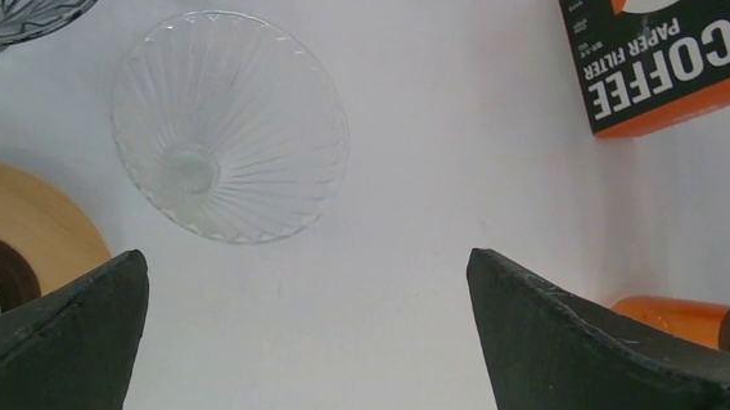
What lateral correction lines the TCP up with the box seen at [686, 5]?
Around 0.244 metres right.
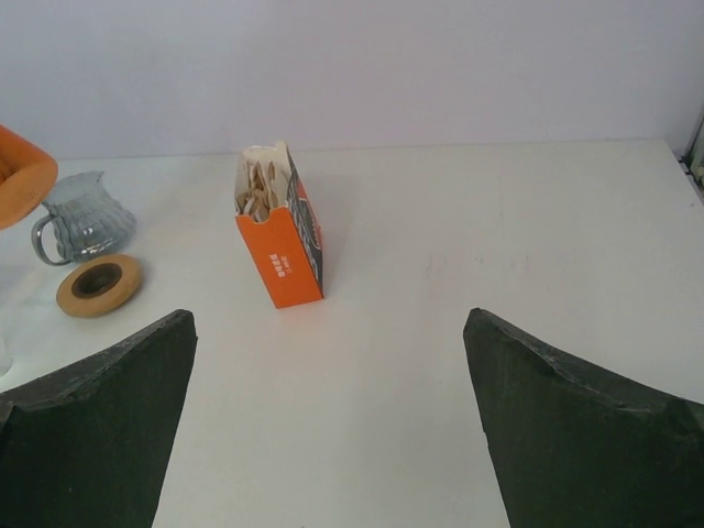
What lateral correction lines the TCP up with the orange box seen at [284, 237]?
Around 0.046 metres left.
